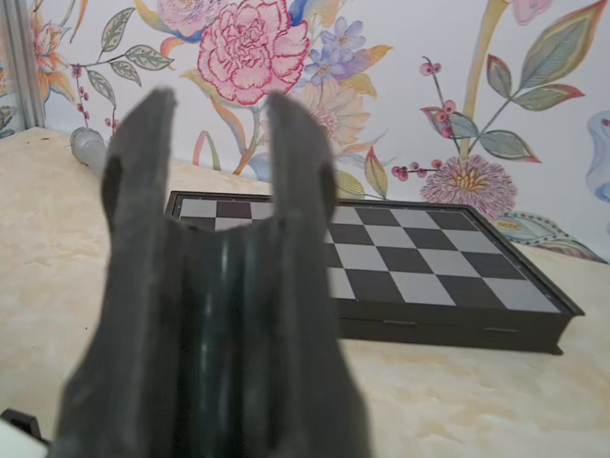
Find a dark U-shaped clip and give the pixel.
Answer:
(217, 308)

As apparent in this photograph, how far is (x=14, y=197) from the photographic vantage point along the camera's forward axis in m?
0.434

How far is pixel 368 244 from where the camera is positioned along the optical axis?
1.304 ft

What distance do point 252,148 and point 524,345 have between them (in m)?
0.375

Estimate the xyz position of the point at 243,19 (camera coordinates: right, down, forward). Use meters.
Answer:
(-0.082, -0.254, 0.522)

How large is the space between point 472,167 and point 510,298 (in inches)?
8.31

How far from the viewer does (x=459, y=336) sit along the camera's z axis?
0.360 metres

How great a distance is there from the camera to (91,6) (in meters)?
0.560

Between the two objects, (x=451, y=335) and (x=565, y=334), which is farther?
(x=565, y=334)

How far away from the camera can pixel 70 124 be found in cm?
66.1

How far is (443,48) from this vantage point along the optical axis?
19.43 inches

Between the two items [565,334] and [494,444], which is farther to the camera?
[565,334]

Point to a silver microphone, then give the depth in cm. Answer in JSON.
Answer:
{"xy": [87, 143], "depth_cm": 50.4}

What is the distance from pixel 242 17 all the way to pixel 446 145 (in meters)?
0.287

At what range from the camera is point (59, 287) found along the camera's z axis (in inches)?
12.79

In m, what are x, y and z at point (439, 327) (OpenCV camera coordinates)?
(0.094, 0.069, 0.354)

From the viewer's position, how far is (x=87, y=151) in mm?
499

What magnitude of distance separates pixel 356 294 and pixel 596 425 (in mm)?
161
